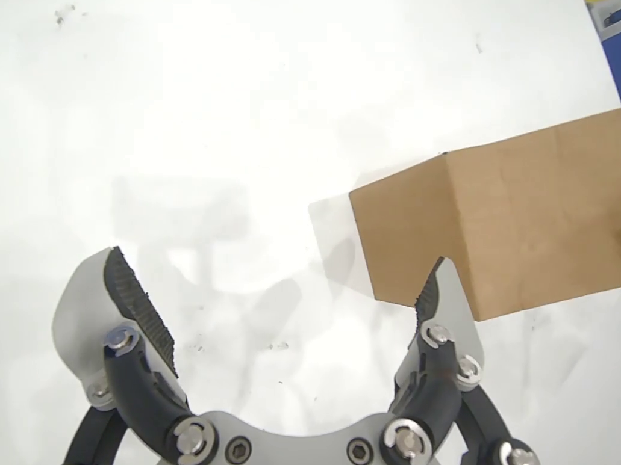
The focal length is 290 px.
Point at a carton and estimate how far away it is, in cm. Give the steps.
Location: (499, 232)
Edges: (483, 145), (523, 309)
Apparent size = √((523 - 483)² + (309 - 145)²) = 169 px
Physical size ≈ 7.9 cm
Depth = focal length × physical size / apparent size = 290 × 7.9 / 169 = 13.6 cm
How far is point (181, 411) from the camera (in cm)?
6.8
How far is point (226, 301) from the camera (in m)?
0.167
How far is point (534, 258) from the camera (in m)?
0.129
